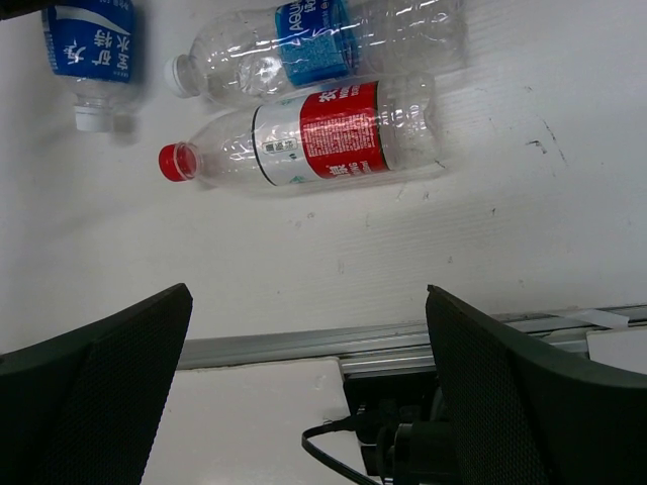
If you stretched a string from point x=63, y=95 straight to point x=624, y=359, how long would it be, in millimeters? 555 millimetres
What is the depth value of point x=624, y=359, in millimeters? 292 millimetres
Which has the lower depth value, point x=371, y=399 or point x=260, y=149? point x=260, y=149
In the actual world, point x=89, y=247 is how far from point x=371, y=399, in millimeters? 341 millimetres
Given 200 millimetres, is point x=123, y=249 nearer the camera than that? no
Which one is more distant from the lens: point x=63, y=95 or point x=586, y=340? point x=63, y=95
